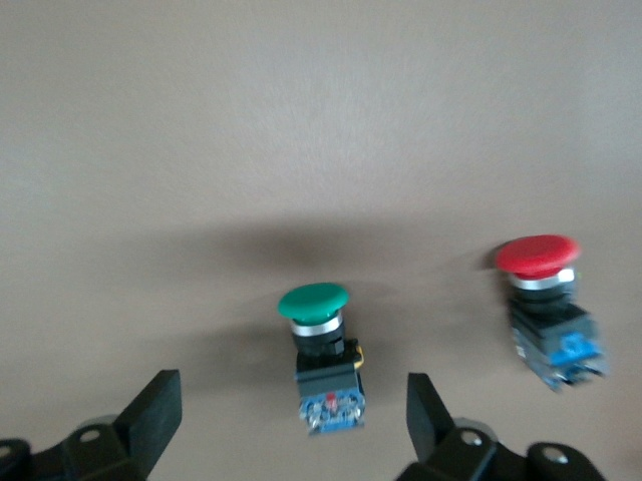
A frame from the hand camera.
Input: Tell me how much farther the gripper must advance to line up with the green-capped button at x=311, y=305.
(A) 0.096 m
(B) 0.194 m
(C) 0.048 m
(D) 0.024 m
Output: (C) 0.048 m
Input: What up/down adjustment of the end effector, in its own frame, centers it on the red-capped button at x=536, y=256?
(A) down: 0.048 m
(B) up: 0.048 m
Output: (B) up: 0.048 m
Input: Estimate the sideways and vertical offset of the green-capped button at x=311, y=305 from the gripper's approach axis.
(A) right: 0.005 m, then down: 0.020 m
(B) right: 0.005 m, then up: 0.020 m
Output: (B) right: 0.005 m, then up: 0.020 m
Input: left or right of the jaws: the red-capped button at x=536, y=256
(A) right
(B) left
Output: (A) right
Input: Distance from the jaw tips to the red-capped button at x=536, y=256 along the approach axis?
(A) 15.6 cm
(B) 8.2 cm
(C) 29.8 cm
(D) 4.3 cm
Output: (D) 4.3 cm
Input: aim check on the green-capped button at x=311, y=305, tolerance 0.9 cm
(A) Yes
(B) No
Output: (B) No
